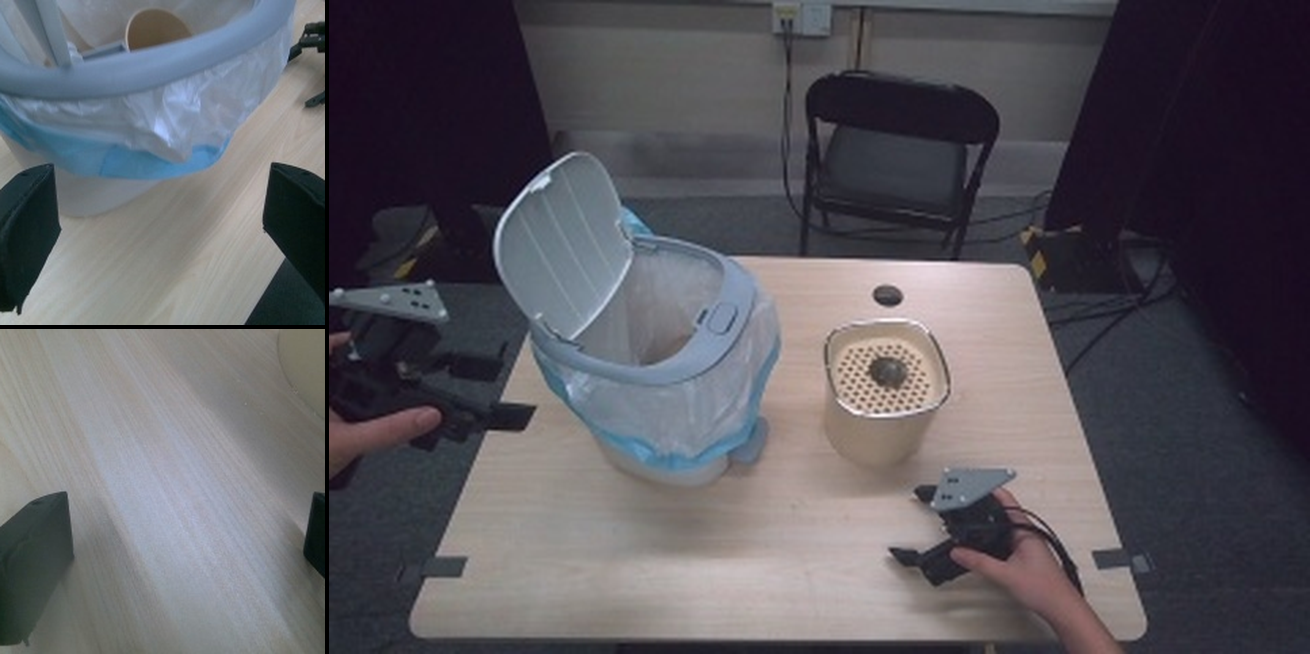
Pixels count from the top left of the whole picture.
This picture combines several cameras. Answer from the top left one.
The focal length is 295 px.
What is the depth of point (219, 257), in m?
0.34
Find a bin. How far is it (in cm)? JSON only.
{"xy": [117, 75], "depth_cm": 11.9}
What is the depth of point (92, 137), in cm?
14.1
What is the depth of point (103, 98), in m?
0.12
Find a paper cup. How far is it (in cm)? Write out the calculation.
Pixel: (157, 27)
Endpoints: (126, 33), (180, 20)
Size in the image = sqrt((180 - 126)^2 + (33 - 20)^2) = 56 px
Real size: about 5.3 cm
Distance from the camera = focal length * real size / size in the image = 295 * 5.3 / 56 = 27.9 cm
